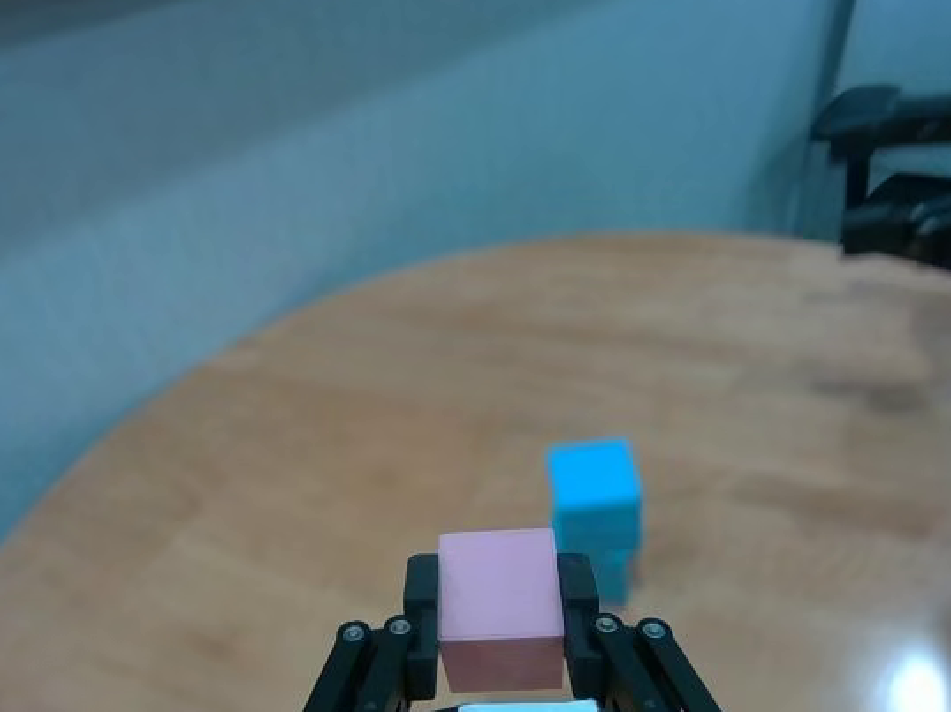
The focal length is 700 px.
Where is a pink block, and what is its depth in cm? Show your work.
Position in the image: (501, 592)
Endpoints: (501, 530), (501, 689)
Size in pixels = 689 - 530 = 159 px
Physical size ≈ 3.9 cm
Depth = focal length · physical size / size in pixels = 700 · 3.9 / 159 = 17.2 cm
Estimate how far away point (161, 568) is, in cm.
33.0
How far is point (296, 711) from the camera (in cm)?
26.0
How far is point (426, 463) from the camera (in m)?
0.356
